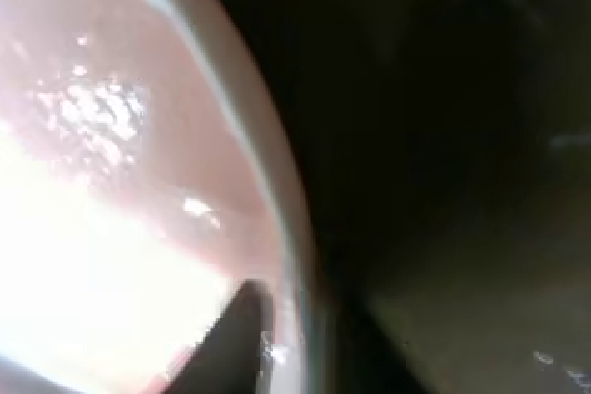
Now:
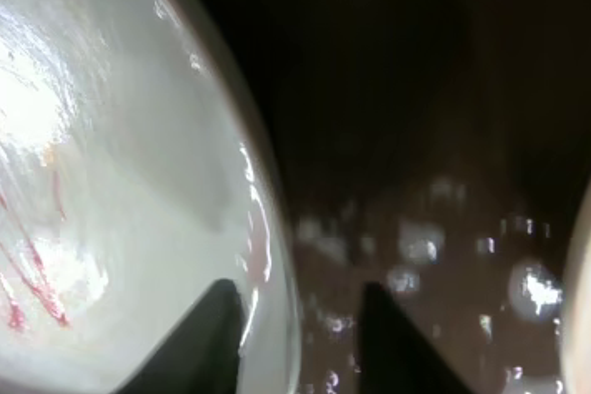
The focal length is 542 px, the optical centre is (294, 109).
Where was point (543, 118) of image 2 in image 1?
moved
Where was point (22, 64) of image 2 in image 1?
out of view
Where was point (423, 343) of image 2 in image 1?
on the gripper
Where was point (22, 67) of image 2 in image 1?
out of view
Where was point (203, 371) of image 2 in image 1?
on the gripper
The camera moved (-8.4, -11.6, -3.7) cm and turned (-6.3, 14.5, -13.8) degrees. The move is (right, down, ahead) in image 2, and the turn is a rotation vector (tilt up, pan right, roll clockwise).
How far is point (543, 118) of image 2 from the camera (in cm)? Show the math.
Match in image 1: it moved, so can't triangulate
Estimated depth ~ 8.4 cm
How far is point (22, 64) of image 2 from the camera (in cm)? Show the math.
Match in image 1: out of view, so can't triangulate
Estimated depth ~ 10.3 cm
